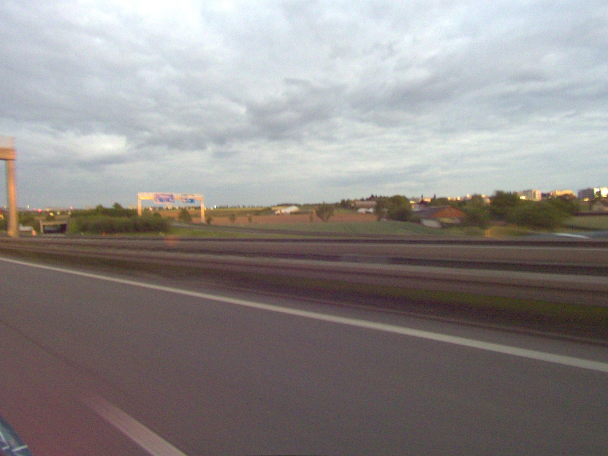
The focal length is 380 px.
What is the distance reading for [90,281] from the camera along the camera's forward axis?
40.1 ft

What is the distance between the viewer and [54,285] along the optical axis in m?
10.9

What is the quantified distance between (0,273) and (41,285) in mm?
5567

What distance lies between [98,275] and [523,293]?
13.6 metres

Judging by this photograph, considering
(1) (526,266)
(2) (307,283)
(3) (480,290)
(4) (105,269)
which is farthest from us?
(4) (105,269)

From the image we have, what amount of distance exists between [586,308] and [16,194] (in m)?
39.0

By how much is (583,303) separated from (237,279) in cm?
793

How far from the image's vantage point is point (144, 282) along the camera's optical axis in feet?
38.0

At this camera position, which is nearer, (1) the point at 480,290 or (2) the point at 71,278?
(1) the point at 480,290

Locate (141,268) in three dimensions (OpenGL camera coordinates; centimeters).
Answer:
(-628, -151, -1439)

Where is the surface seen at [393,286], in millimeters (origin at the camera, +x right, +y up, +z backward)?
(1586, -1015, -6844)

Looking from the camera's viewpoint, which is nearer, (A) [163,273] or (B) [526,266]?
(B) [526,266]

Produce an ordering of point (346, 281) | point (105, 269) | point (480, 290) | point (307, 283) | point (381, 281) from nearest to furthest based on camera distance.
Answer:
point (480, 290) → point (381, 281) → point (346, 281) → point (307, 283) → point (105, 269)

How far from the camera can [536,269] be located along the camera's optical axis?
8.13 meters

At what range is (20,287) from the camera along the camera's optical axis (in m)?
10.6

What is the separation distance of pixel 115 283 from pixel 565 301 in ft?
36.8

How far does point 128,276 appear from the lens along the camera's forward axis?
42.7 ft

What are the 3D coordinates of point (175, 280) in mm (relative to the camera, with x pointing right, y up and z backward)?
(-4583, -1811, -13333)

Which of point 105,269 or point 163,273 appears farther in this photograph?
point 105,269

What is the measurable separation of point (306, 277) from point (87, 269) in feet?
38.3

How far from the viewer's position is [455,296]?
701cm

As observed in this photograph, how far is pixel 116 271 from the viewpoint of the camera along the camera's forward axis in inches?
568

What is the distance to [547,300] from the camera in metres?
5.35
